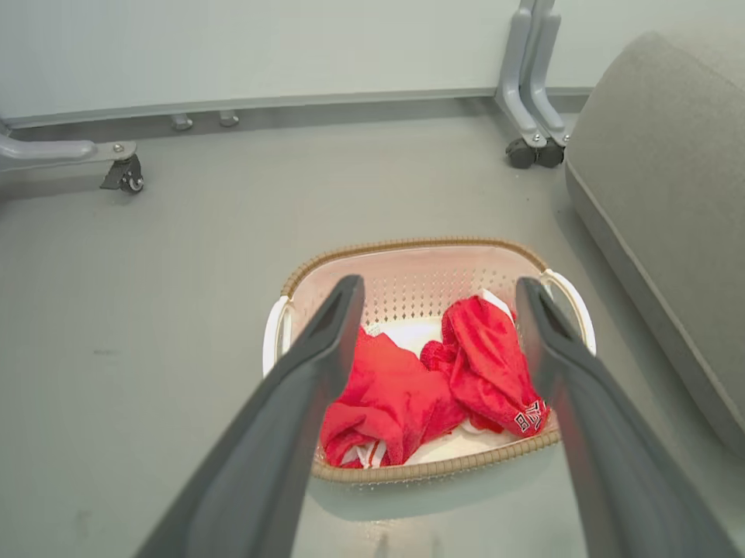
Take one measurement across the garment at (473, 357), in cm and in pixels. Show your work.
Actual size ≈ 15.2 cm
Opposite edges: (452, 304), (502, 429)
Size in the image = √((502 - 452)² + (429 - 304)²) = 135 px
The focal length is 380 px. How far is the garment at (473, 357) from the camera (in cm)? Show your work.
Distance = focal length · actual size / size in the image = 380 · 15.2 / 135 = 42.8 cm
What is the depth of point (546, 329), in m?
0.09
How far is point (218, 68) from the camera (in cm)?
66.5
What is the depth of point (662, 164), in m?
0.44
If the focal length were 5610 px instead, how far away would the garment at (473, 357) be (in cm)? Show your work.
Distance = focal length · actual size / size in the image = 5610 · 15.2 / 135 = 631.6 cm
